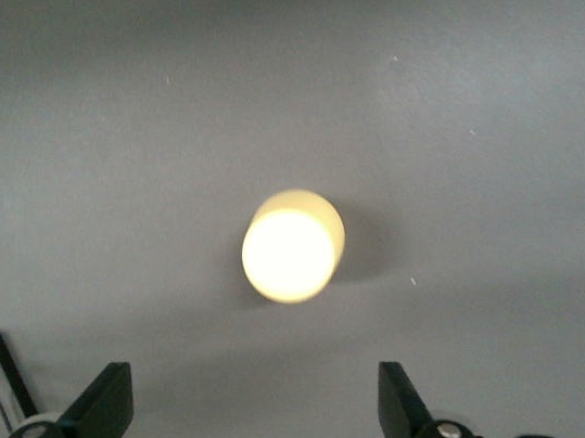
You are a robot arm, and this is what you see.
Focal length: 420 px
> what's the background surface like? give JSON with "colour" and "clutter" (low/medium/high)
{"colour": "grey", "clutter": "low"}
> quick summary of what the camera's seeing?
A pale yellow, round object with a very bright face sits near the middle of a plain grey surface, with dark gripper fingers at the bottom corners.
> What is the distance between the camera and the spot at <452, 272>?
0.333 metres
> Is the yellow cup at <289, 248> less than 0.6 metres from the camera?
yes
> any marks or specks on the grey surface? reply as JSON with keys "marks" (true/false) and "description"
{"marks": true, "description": "a few tiny whitish specks scattered about"}
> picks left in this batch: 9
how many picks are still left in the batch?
There are 9 picks left.
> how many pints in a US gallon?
There are 8 US pints in a US gallon.
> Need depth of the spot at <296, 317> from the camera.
0.342 metres
